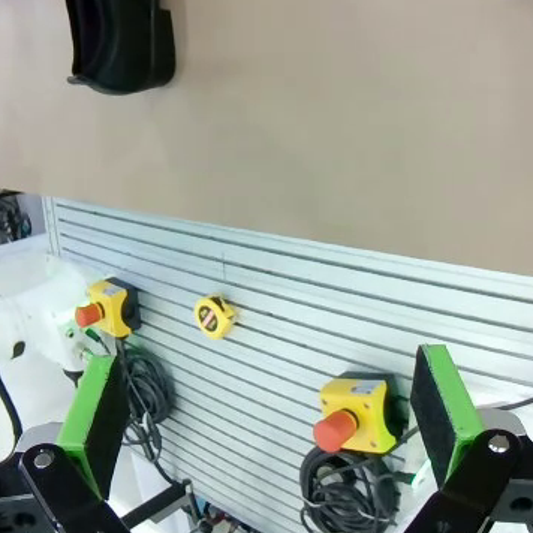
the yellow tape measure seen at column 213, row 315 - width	6.1 cm
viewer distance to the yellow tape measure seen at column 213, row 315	75.2 cm
